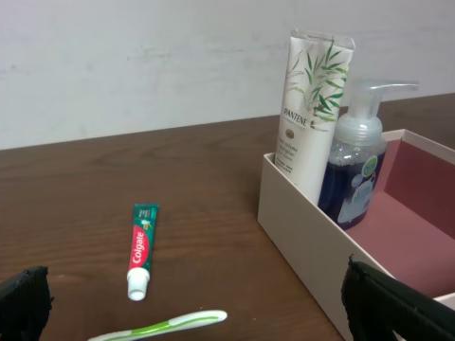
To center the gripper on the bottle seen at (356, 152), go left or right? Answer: My answer: right.
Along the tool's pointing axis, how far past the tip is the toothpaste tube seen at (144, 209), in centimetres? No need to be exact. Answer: Estimated 25 cm.
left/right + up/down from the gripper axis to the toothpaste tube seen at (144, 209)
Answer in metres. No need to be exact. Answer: The gripper should go 0.06 m left and 0.14 m down.
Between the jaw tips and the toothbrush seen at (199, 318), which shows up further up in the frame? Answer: The jaw tips are further up in the frame.
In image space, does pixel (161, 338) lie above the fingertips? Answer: No.
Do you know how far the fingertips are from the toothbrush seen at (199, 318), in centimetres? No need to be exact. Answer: My estimate: 19 cm.
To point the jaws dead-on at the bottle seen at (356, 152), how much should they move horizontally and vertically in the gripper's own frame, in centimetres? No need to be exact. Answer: The alignment correction needed for the bottle seen at (356, 152) in the end effector's frame is 16 cm right and 4 cm down.
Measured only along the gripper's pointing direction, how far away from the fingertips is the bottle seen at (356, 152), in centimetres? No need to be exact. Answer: Still 21 cm.
